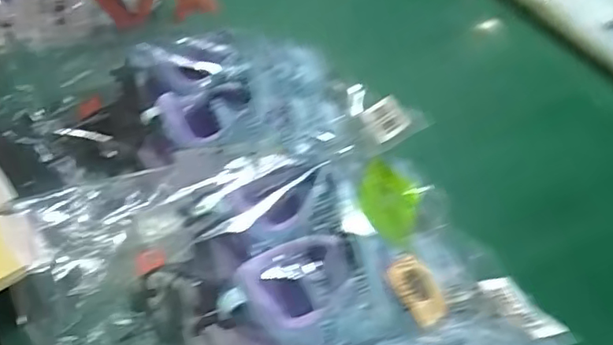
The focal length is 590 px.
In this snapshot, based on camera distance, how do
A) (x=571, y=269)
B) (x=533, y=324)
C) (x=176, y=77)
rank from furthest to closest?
(x=571, y=269) → (x=176, y=77) → (x=533, y=324)

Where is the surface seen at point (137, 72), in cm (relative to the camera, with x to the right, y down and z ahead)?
(-14.9, -8.9, 50.0)

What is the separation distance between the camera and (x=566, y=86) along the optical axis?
28.64 inches

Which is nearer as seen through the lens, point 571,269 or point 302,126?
point 302,126

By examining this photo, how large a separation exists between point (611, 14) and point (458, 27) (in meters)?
0.183

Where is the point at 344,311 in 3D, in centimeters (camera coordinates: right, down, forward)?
(2.1, 9.0, 39.9)

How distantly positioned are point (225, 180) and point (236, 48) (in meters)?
0.151

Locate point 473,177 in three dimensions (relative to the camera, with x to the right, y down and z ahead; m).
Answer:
(0.151, 0.005, 0.612)

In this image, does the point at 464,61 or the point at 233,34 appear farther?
the point at 464,61

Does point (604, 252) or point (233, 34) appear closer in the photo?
point (233, 34)

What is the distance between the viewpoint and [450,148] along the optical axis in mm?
625

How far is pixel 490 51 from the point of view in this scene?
0.745m

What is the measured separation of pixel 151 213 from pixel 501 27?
0.535 meters

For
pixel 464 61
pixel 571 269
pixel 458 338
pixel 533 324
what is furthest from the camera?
pixel 464 61

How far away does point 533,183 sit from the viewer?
0.627m

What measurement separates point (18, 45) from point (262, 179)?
0.320 meters

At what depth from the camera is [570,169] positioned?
64.7 centimetres

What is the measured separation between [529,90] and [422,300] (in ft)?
1.191

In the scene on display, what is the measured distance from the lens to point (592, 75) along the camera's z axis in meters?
0.749

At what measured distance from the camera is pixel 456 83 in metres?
0.695

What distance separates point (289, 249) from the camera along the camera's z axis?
408 mm

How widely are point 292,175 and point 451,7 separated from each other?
45.9cm

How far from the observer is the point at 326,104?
53.1 centimetres
